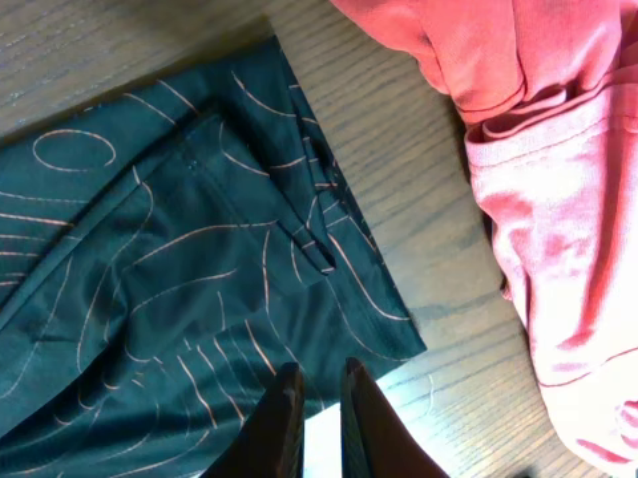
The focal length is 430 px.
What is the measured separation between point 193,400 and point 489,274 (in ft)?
0.54

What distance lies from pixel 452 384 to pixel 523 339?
50mm

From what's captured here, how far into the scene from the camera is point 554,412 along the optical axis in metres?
0.28

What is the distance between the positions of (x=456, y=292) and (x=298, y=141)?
12.5cm

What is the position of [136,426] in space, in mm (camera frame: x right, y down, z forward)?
(-87, 90, 204)

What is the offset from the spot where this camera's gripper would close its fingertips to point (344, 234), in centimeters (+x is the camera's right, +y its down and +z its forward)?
(1.2, -3.6, 9.5)

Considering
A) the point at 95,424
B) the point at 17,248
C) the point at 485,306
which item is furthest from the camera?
the point at 485,306

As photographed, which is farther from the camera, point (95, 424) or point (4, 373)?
point (95, 424)

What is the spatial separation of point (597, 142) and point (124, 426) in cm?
24.9

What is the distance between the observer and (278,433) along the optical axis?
63mm

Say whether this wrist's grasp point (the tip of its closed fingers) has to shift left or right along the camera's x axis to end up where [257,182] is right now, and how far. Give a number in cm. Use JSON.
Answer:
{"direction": "left", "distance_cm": 2.1}

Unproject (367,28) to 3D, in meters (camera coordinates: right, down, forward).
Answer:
(0.017, -0.073, 0.148)

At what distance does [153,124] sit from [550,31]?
0.15 metres

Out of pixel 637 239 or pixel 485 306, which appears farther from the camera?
pixel 485 306

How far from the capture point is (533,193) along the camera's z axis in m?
0.19

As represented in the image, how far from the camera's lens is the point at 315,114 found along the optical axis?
0.17 m

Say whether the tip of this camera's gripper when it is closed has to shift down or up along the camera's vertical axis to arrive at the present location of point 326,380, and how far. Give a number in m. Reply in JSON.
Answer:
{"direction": "down", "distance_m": 0.039}

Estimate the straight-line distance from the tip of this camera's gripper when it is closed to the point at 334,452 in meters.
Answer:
0.18

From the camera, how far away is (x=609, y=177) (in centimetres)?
18.9

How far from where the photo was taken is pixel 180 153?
0.15m

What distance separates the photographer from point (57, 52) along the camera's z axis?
145 millimetres

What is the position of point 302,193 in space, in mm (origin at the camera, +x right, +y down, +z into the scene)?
(-6, -18, 169)

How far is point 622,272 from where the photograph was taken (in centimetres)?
20.9

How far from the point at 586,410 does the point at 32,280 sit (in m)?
0.32

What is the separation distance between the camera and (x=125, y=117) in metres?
0.15

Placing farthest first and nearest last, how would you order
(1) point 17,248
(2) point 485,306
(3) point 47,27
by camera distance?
(2) point 485,306 → (1) point 17,248 → (3) point 47,27

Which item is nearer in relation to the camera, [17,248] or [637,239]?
[17,248]
